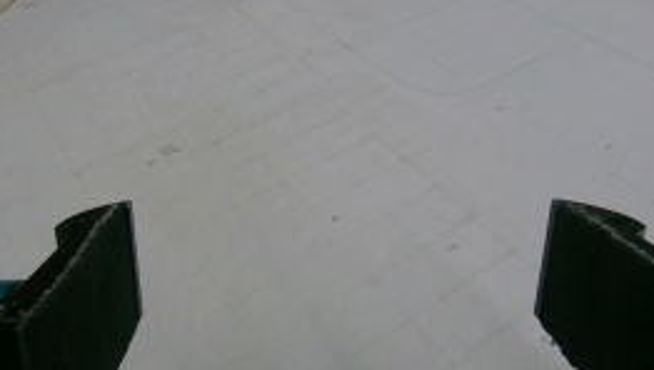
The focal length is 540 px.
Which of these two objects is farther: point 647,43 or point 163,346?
point 647,43

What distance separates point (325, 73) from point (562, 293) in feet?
0.65

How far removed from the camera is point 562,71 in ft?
0.89

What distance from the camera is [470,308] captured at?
181 mm

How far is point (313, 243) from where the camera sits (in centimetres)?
20.1

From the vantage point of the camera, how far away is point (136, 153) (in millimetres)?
239

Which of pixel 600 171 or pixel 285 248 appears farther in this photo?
pixel 600 171

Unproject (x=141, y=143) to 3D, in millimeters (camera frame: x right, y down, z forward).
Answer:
(-85, -19, 244)

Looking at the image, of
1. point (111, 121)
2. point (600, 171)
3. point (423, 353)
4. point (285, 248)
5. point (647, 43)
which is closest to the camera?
point (423, 353)

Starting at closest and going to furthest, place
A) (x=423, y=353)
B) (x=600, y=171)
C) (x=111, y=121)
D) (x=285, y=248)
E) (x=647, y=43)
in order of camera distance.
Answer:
(x=423, y=353) < (x=285, y=248) < (x=600, y=171) < (x=111, y=121) < (x=647, y=43)

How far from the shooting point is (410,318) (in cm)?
17.9

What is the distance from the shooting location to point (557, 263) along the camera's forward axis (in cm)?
9.9

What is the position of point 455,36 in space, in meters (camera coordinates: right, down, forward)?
(0.067, -0.078, 0.296)

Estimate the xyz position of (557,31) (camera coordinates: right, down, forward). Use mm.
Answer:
(119, -80, 296)

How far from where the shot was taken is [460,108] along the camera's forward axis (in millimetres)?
254

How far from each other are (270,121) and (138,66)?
0.295 feet

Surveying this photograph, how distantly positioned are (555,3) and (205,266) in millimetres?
245

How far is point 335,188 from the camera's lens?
0.22 metres

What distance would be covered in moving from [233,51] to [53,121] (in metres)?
0.10

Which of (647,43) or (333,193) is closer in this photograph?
(333,193)

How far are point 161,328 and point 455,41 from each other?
0.683ft

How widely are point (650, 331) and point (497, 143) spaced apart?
16.7 cm

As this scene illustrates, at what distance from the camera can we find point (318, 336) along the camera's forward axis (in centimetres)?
17.5
